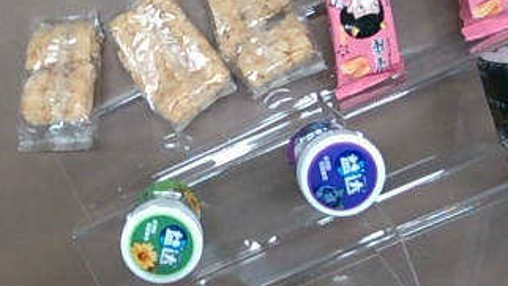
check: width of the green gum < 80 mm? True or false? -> True
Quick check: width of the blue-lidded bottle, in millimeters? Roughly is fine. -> Roughly 56 mm
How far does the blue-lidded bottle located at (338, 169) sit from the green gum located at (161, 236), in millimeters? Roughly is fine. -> Roughly 123 mm
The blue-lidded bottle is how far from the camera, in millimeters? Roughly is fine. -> Roughly 392 mm
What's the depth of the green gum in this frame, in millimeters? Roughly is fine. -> Roughly 404 mm
